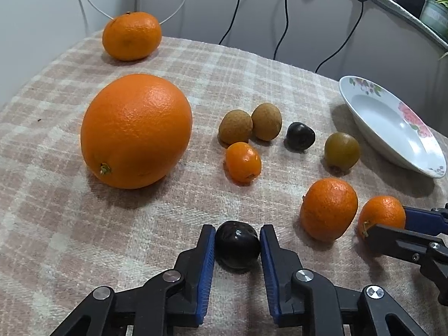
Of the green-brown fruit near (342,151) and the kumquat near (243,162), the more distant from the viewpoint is the green-brown fruit.
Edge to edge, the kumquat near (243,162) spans 0.02m.
